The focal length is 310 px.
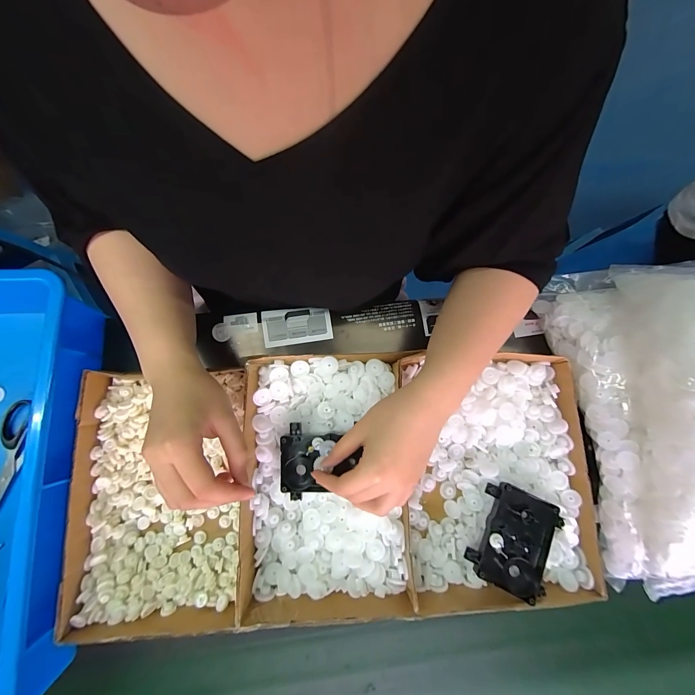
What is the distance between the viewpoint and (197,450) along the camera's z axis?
9.56 inches

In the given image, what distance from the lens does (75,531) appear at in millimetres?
303

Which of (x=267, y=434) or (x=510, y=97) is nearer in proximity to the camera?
(x=510, y=97)

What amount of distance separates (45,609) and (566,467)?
0.535m

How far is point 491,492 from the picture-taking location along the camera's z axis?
13.63 inches

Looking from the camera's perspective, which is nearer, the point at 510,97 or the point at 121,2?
the point at 121,2

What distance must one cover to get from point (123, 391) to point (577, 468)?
1.712 ft

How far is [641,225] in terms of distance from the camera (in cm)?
80.0

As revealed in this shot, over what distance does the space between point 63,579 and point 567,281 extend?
2.138 feet

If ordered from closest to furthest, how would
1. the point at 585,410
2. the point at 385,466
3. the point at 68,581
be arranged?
the point at 385,466 → the point at 68,581 → the point at 585,410

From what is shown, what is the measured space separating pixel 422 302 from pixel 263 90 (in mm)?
308

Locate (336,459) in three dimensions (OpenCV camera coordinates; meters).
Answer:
(-0.011, 0.113, 0.309)

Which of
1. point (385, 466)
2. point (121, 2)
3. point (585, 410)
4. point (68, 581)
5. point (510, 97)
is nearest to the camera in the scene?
point (121, 2)

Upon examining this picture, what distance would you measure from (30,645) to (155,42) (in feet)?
1.453

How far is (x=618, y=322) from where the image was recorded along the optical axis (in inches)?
14.49

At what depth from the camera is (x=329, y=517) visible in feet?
1.117

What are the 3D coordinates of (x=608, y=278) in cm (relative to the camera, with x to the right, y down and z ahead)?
(33.8, -8.9, 39.8)

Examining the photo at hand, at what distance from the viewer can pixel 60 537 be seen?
289 mm

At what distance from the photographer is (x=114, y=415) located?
0.342 metres

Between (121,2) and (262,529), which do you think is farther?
(262,529)

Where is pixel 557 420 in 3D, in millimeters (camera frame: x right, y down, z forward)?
(249, 87, 364)

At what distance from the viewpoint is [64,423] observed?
30.2 centimetres

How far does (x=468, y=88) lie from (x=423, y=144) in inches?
1.83
